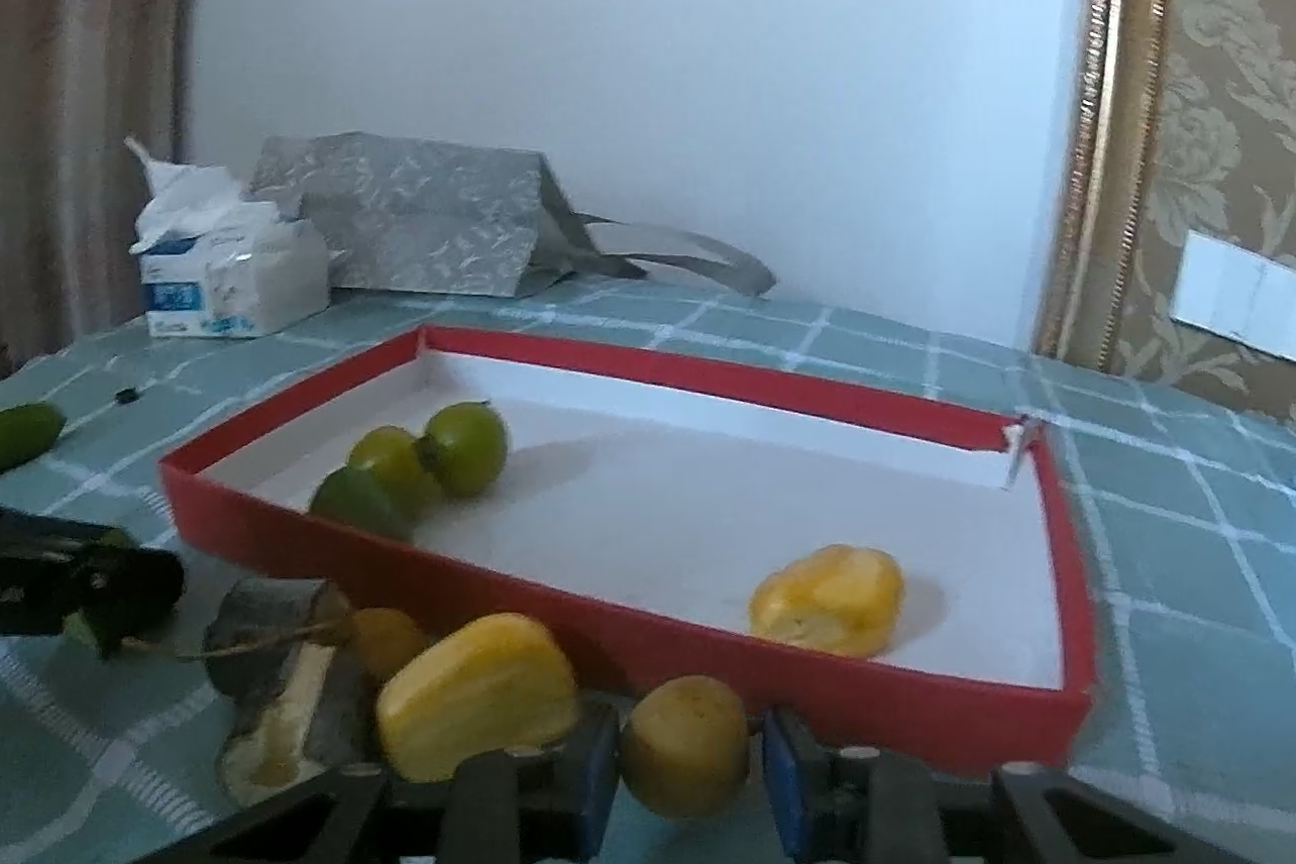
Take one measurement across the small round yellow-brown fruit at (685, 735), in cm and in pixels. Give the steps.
Physical size ≈ 2.7 cm
Edge pixels: (685, 676), (685, 819)
Size in pixels = 819 - 676 = 143 px
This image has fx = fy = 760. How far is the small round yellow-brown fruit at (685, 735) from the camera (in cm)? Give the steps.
Depth = focal length · physical size / size in pixels = 760 · 2.7 / 143 = 14.3 cm
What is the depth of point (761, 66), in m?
0.69
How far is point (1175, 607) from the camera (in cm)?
27.0
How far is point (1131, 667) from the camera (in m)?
0.23
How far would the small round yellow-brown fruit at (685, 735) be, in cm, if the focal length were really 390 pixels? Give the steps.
Depth = focal length · physical size / size in pixels = 390 · 2.7 / 143 = 7.4 cm
